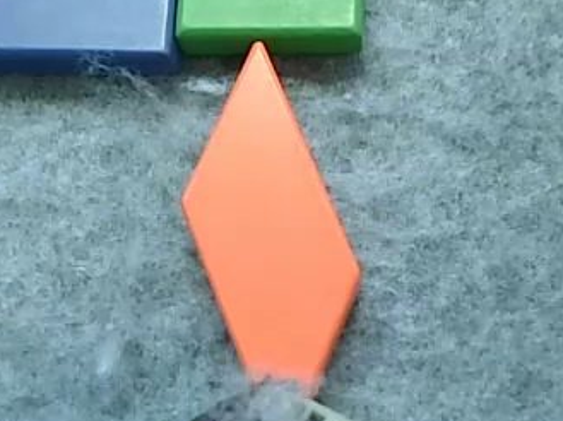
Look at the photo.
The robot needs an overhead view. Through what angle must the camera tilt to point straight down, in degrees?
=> 16
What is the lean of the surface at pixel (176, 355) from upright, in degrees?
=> 90
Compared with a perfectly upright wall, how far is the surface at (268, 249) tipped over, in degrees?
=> 89
